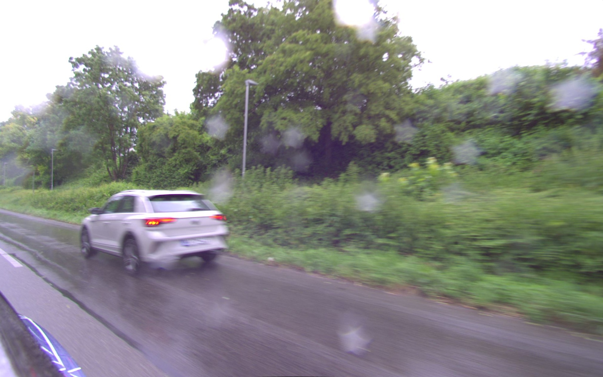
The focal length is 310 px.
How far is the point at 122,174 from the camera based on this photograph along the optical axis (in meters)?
36.3

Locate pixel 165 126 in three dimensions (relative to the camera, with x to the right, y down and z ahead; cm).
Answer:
(-1045, -471, 2505)

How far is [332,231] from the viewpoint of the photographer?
6.75 meters

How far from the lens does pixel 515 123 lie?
11.6 m

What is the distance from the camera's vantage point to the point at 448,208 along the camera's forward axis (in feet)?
19.5

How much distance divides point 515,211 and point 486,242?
2.09ft

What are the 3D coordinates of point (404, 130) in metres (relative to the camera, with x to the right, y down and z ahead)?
(4.81, -2.47, 14.08)

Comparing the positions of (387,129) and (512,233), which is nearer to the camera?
(512,233)

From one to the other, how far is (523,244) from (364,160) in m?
10.5

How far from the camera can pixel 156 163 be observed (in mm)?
26173

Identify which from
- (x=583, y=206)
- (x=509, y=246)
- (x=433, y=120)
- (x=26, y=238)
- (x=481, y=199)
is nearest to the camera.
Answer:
(x=583, y=206)

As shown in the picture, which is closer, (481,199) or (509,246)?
(509,246)

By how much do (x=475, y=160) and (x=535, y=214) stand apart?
312 inches

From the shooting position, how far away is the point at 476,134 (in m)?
13.5

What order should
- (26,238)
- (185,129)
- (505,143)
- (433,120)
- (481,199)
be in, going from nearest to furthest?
(481,199) < (26,238) < (505,143) < (433,120) < (185,129)

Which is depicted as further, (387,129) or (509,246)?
(387,129)

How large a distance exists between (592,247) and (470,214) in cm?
163

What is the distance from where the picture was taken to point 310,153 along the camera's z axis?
21013 millimetres

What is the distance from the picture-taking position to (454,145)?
13.3 metres

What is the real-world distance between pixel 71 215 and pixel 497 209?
67.2 feet

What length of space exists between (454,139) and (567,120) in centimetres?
352

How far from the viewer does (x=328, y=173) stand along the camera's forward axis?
17.9 metres

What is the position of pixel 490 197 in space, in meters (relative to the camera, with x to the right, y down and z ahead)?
(3.90, 0.20, 6.31)
